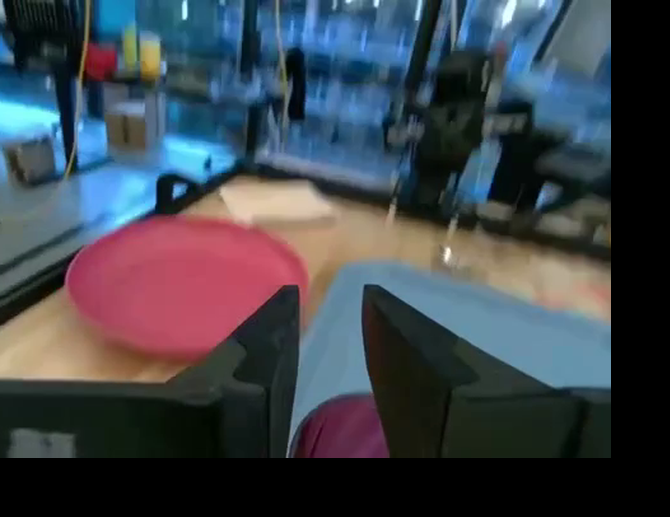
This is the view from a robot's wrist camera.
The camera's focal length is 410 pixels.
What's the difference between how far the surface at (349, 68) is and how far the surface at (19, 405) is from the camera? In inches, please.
about 123.3 inches
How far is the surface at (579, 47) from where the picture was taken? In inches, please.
about 46.7 inches
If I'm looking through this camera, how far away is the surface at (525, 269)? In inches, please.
about 27.4 inches
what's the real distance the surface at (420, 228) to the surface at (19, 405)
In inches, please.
about 31.0 inches
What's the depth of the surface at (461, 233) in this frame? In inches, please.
about 31.1 inches
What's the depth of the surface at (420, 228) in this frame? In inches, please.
about 30.9 inches
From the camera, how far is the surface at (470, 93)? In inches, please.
about 23.4 inches
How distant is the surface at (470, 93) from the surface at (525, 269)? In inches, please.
about 12.2 inches
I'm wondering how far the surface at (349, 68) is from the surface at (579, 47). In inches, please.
about 84.7 inches
